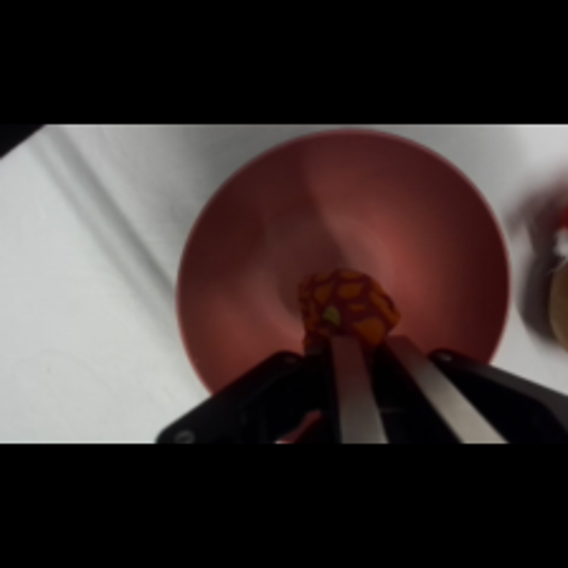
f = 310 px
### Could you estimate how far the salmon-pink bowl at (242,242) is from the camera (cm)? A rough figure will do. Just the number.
20

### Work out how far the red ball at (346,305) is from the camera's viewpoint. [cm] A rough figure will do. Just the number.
13

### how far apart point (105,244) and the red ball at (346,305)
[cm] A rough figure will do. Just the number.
18

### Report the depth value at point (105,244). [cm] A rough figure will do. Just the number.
21

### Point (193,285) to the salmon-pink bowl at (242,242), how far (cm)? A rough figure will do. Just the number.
4

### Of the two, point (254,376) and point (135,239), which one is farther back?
point (135,239)

